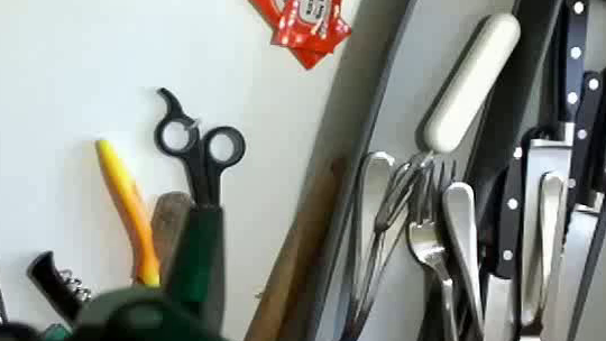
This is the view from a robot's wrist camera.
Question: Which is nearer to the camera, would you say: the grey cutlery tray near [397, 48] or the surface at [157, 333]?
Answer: the surface at [157, 333]

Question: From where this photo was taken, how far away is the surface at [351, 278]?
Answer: 60.0cm

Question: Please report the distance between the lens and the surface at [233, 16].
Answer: 56.6cm

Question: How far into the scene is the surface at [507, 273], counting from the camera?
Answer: 61.9cm

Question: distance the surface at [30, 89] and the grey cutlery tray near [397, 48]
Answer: 25.0cm

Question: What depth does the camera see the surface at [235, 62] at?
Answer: 57.1cm

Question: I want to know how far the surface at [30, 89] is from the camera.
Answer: 53.7cm

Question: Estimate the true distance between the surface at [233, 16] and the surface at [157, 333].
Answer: 47.2cm

